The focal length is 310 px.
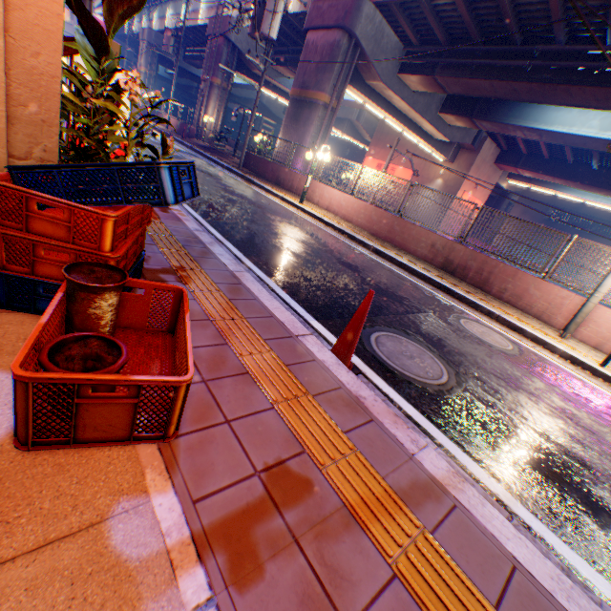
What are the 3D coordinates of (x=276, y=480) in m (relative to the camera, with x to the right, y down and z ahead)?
(-0.15, 0.88, 1.54)

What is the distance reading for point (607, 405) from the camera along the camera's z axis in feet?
16.4

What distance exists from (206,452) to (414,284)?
7.29m

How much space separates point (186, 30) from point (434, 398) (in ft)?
143

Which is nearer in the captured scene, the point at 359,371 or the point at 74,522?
the point at 74,522

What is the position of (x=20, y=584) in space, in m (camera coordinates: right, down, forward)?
(-0.88, 0.86, 0.94)

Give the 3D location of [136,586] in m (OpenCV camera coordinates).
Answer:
(-0.57, 0.94, 1.03)

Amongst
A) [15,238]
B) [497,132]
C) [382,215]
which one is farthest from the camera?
[497,132]

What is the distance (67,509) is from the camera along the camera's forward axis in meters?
1.14

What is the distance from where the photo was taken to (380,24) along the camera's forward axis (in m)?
15.5

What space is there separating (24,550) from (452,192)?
107 ft

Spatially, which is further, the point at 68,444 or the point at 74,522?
the point at 68,444

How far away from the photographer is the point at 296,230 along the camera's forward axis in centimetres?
866

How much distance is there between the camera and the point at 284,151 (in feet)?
61.4

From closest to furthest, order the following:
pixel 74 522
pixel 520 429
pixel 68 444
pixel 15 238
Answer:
pixel 74 522 < pixel 68 444 < pixel 15 238 < pixel 520 429

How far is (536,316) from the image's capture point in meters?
8.35

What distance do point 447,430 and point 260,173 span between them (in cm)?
1776

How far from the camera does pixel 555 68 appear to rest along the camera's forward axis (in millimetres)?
12289

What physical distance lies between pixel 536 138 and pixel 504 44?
7.38 m

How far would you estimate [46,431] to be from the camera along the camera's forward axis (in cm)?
127

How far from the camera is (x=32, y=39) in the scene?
1990mm

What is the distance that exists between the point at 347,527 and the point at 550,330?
28.9ft

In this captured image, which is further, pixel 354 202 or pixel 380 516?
pixel 354 202
